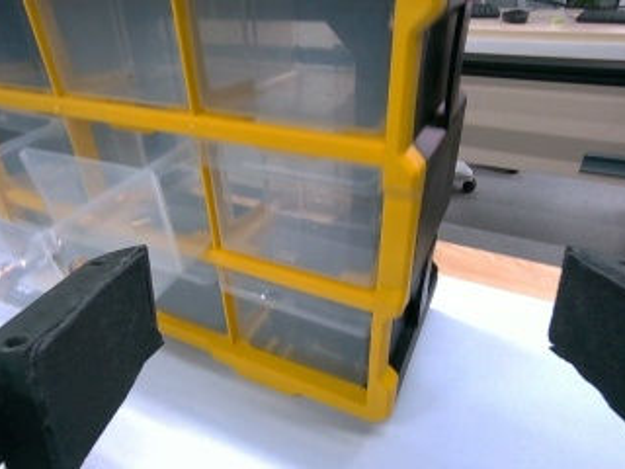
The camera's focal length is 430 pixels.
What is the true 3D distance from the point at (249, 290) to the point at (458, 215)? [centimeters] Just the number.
165.4
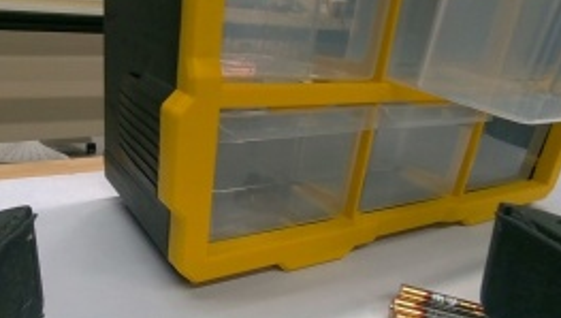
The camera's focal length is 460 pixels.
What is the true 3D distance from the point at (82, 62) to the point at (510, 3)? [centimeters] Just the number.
122.3
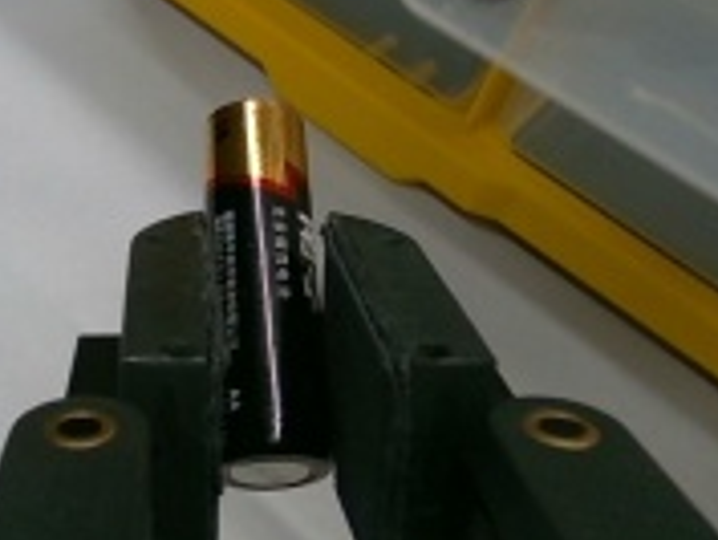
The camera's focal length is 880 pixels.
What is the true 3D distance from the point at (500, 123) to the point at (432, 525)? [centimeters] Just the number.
19.5
